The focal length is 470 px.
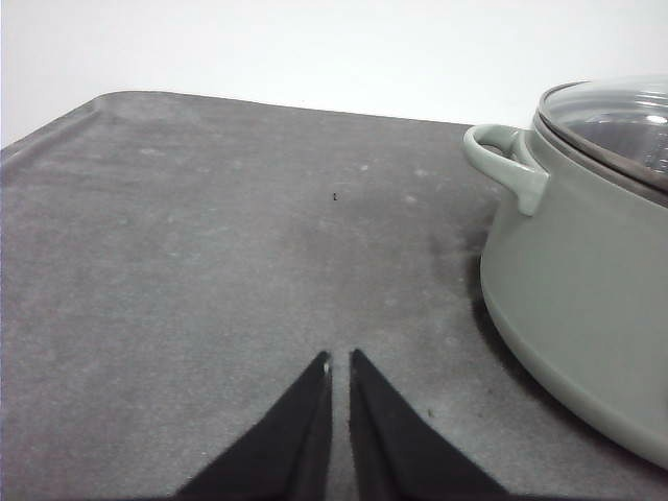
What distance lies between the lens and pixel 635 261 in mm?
198

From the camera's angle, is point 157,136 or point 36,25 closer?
point 157,136

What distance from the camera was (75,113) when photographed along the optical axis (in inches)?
24.08

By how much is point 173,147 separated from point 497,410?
1.466 ft

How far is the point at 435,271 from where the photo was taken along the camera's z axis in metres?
0.377

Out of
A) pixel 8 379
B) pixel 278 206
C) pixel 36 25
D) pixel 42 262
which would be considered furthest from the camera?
pixel 36 25

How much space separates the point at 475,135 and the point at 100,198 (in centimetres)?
33.0

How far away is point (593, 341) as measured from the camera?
222 mm

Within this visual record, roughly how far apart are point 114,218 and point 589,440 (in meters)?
0.378

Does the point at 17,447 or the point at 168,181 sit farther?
the point at 168,181

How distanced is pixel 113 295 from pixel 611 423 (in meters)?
0.301

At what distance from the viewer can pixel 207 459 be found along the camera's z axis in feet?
0.739

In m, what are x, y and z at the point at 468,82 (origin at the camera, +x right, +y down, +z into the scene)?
(0.176, -0.244, 0.696)

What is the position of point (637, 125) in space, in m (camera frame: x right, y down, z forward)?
(0.202, -0.086, 0.332)

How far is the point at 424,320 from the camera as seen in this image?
0.325m

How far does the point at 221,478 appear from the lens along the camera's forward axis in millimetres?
76

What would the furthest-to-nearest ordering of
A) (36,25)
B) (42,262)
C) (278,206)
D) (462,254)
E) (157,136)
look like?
(36,25)
(157,136)
(278,206)
(462,254)
(42,262)

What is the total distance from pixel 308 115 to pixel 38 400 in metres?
0.538

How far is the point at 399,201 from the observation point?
47.9cm

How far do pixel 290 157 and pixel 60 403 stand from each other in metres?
0.372

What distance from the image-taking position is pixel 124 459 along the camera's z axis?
0.221 m

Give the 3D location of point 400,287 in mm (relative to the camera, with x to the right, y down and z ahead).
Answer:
(40, 29, 355)

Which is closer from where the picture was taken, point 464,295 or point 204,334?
point 204,334
